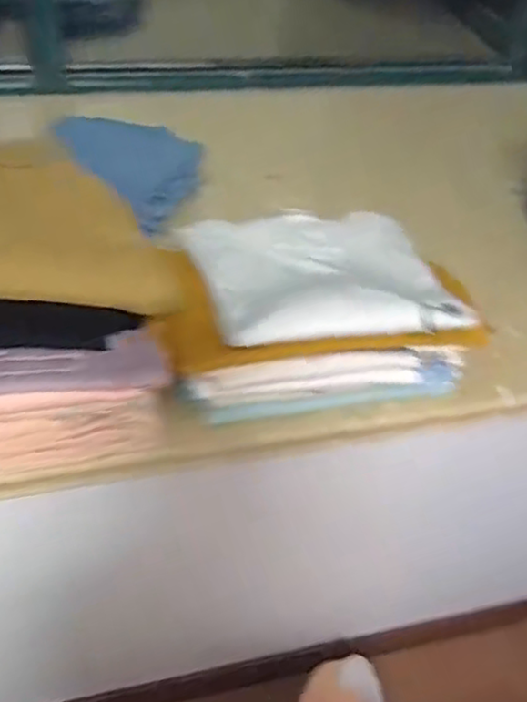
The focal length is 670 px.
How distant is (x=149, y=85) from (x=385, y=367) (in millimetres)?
791

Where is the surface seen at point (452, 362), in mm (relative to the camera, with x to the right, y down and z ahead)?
(174, 15, 626)

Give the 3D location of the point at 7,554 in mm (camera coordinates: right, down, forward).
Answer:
(-411, 332, 1036)

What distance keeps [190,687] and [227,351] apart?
69.6 cm

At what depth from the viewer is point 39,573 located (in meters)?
1.072

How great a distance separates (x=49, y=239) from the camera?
516mm

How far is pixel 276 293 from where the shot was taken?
58.4 centimetres

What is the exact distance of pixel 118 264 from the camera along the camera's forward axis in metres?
0.516

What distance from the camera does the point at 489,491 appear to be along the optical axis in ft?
4.162

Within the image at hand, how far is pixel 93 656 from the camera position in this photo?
3.602ft

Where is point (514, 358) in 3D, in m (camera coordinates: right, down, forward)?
(0.269, 0.013, 0.732)

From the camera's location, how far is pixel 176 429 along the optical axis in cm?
58.6

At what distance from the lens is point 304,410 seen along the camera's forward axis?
0.615 m

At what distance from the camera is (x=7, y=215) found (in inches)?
20.43
